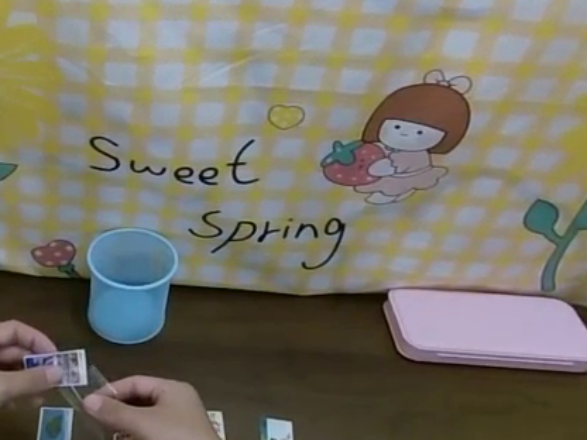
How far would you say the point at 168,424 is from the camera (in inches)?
20.07

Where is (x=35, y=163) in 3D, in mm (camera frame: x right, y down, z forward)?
(-237, -56, 607)

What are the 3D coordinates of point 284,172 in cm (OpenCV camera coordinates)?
(-0.9, -5.0, 66.5)

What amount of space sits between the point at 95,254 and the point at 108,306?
0.204 feet

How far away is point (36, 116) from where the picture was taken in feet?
1.83

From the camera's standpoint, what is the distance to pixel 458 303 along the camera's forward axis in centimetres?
82.8

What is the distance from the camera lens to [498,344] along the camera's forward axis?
79.3 cm

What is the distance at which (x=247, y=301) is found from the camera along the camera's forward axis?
2.665 ft

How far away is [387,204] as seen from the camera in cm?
72.1

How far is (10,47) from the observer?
501 mm

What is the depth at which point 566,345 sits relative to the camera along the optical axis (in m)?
0.81

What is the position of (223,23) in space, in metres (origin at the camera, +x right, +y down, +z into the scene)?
(-0.053, -0.171, 0.532)

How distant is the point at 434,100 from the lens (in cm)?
63.7
